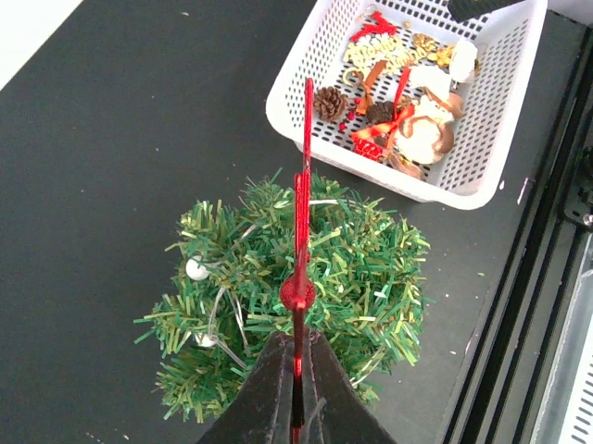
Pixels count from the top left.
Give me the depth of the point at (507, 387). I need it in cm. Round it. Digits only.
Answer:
43
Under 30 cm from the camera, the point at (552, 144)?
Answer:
No.
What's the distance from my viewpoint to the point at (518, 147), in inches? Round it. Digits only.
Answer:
21
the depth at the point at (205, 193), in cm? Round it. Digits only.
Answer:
47
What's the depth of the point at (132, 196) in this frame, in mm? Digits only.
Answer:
462
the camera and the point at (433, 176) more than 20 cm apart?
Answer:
Yes.
